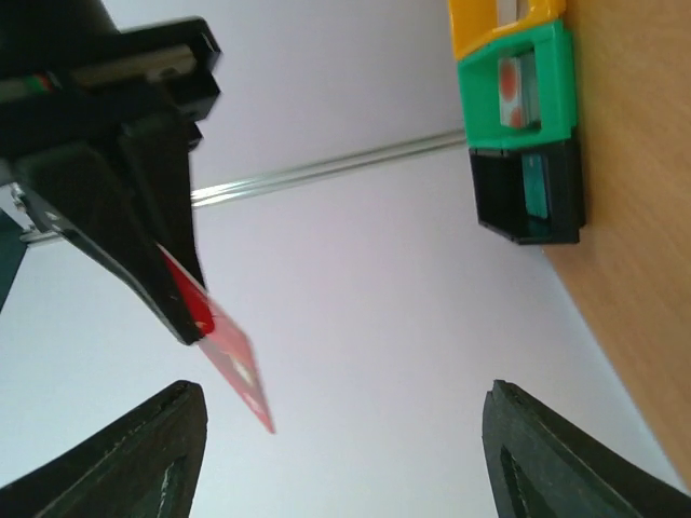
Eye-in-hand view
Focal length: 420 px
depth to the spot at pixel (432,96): 76.8 cm
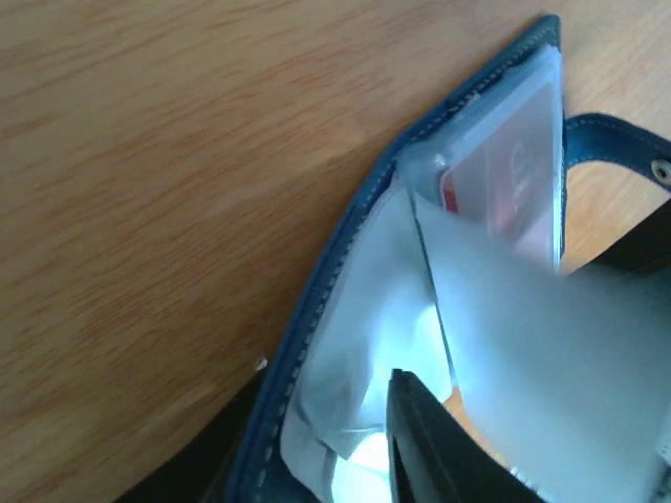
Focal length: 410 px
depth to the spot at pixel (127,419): 7.6 cm
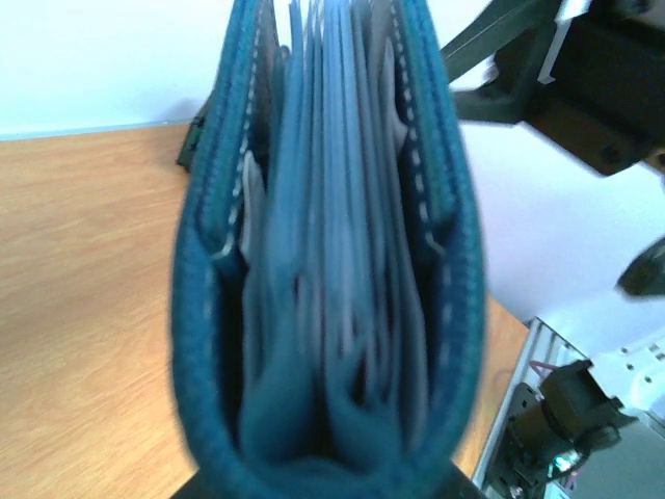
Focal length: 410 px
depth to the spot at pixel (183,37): 65.7 cm
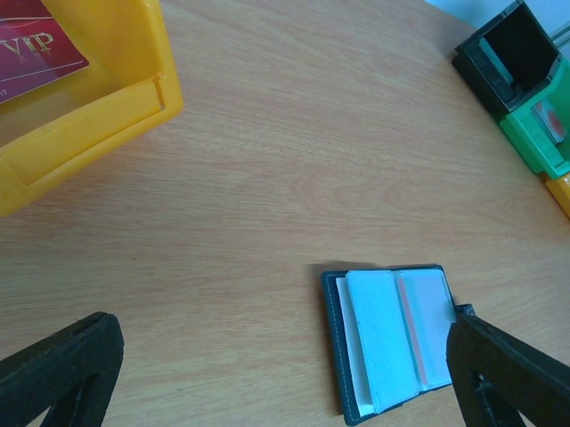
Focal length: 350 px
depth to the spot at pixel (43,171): 17.0 cm
